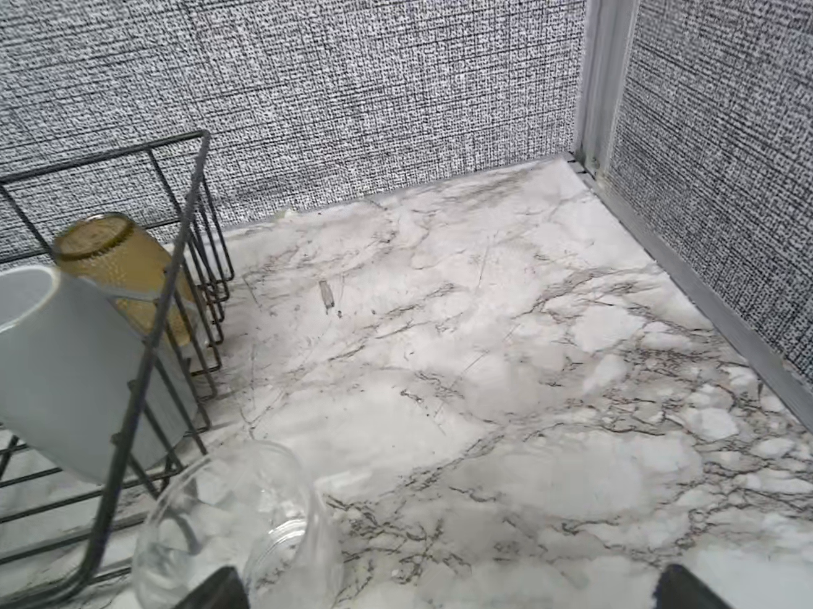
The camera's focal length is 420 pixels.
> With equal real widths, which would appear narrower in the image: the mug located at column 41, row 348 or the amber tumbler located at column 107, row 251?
the amber tumbler
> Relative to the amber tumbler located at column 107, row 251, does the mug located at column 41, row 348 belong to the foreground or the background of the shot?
the foreground
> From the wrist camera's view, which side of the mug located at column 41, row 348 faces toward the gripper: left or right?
right
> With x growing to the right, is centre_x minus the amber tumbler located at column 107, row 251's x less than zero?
no
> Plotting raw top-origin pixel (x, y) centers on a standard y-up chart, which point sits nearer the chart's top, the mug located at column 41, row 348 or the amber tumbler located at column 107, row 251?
the mug
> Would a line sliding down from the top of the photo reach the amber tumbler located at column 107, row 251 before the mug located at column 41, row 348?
yes
